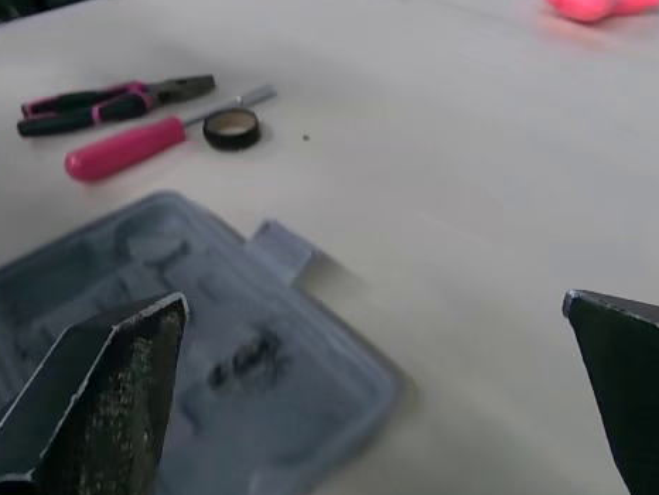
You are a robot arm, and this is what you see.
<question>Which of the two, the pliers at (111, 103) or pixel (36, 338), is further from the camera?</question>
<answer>The pliers at (111, 103)</answer>
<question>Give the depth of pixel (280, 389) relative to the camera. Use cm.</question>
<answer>23.2 cm</answer>
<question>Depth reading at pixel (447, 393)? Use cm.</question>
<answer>22.3 cm</answer>
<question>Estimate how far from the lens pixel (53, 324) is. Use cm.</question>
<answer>26.7 cm</answer>
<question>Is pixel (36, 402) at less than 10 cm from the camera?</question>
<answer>Yes</answer>
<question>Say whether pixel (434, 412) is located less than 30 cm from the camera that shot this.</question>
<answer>Yes</answer>
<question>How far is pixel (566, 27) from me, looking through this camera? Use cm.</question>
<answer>49.9 cm</answer>
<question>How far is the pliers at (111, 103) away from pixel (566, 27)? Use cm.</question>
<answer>39.7 cm</answer>
